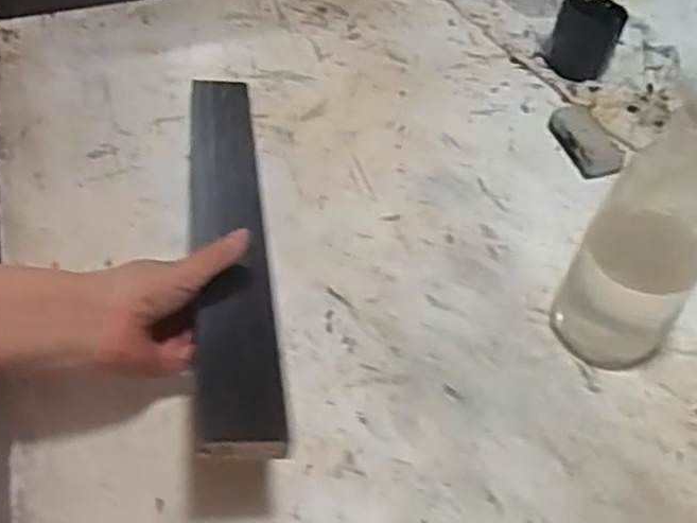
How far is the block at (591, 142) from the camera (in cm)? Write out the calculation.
Edge pixels: (562, 106), (612, 175)
Actual span ≈ 7.3 cm
Span in pixels = √((612 - 562)² + (175 - 106)²) = 85 px
Focal length ≈ 820 px
Distance from the camera = focal length × actual span / span in pixels = 820 × 7.3 / 85 = 70.4 cm
